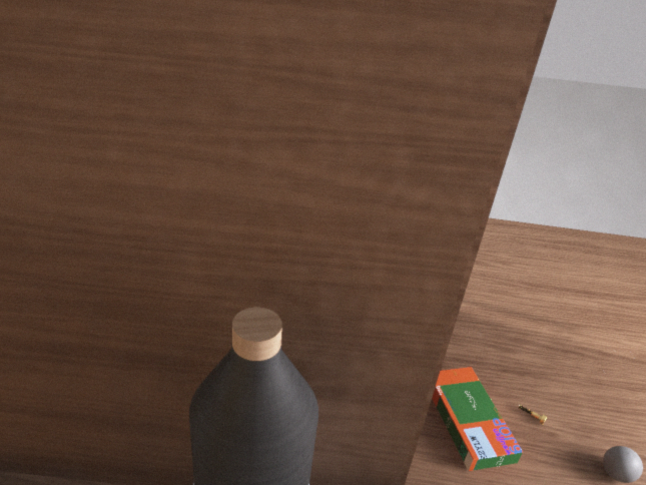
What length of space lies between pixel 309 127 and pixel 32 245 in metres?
0.222

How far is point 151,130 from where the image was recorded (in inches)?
13.13

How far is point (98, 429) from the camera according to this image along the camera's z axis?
0.506 m

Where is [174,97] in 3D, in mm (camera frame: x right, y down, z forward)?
(-88, -86, 321)

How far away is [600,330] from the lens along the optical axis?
2.735 feet

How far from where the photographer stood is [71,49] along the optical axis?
307mm

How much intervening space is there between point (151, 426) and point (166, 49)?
347 millimetres

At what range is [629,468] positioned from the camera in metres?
0.599

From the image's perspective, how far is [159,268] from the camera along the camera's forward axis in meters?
0.394

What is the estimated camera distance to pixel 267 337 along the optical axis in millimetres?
318

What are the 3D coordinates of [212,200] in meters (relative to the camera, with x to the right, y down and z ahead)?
(-0.073, -0.028, 0.360)

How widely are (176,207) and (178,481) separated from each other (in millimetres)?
327

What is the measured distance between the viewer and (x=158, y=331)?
0.430 meters

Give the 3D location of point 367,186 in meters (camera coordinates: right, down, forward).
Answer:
(0.028, -0.035, 0.350)

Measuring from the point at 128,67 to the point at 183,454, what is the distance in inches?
14.62

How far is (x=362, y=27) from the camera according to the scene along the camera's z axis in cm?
29.6
